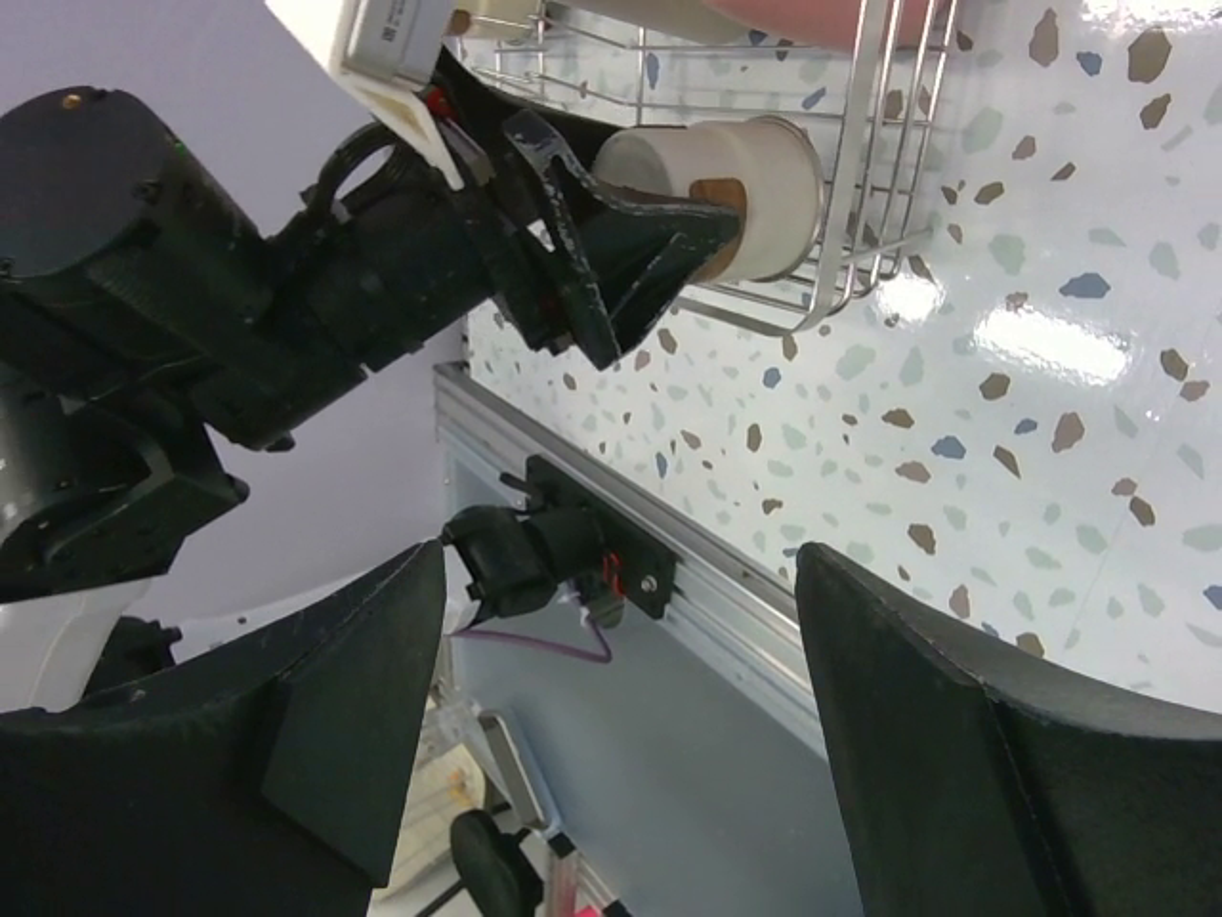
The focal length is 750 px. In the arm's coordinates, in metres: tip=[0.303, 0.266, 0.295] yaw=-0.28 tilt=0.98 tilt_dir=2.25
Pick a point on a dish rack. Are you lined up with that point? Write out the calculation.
Dish rack: at (863, 104)
Going straight down, the gripper lands at: (1133, 356)
Gap right in the image ≈ -0.072 m
Gap up in the image ≈ 0.095 m
Image right, in the arm's axes = (cos(yaw), sin(yaw)) = (cos(-0.28), sin(-0.28)) = (0.961, -0.276)
Image up, in the arm's axes = (-sin(yaw), cos(yaw)) = (0.276, 0.961)
Move = gap right × image right + gap up × image up = -0.072 × (0.961, -0.276) + 0.095 × (0.276, 0.961) = (-0.043, 0.111) m
Goal = tip + move = (0.303, 0.266) + (-0.043, 0.111) = (0.260, 0.377) m
Length of the move = √((-0.043)² + 0.111²) = 0.119 m
Lined up (within 0.02 m)? 0.119 ≥ 0.02, so no
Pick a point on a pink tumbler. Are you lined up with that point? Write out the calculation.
Pink tumbler: at (837, 29)
Going straight down, the gripper lands at: (1133, 356)
Gap right in the image ≈ -0.108 m
Gap up in the image ≈ 0.126 m
Image right, in the arm's axes = (cos(yaw), sin(yaw)) = (cos(-0.28), sin(-0.28)) = (0.961, -0.276)
Image up, in the arm's axes = (-sin(yaw), cos(yaw)) = (0.276, 0.961)
Move = gap right × image right + gap up × image up = -0.108 × (0.961, -0.276) + 0.126 × (0.276, 0.961) = (-0.069, 0.151) m
Goal = tip + move = (0.303, 0.266) + (-0.069, 0.151) = (0.234, 0.417) m
Length of the move = √((-0.069)² + 0.151²) = 0.166 m
Lined up (within 0.02 m)? 0.166 ≥ 0.02, so no
